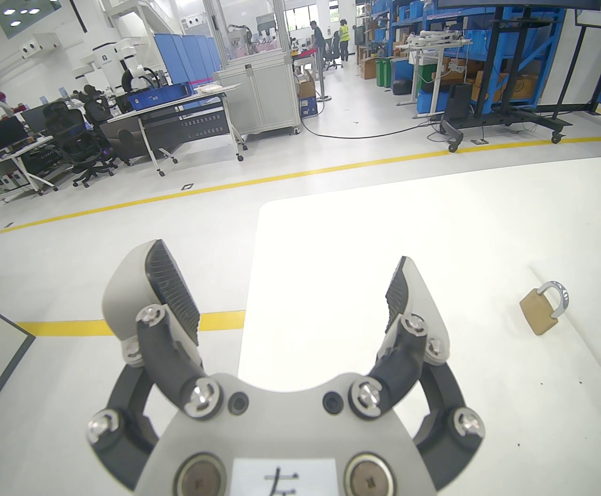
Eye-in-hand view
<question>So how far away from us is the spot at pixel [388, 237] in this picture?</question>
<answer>0.39 m</answer>
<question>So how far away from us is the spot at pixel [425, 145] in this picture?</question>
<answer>2.11 m</answer>
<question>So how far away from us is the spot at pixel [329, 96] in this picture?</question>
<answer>4.24 m</answer>
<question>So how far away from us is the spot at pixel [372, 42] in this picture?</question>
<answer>5.06 m</answer>
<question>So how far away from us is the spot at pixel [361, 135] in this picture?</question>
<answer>2.56 m</answer>
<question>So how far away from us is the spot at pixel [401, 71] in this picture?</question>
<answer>3.55 m</answer>
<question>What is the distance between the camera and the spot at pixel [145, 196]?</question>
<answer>2.42 m</answer>
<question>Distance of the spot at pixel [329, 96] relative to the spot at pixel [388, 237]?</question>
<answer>4.87 m</answer>
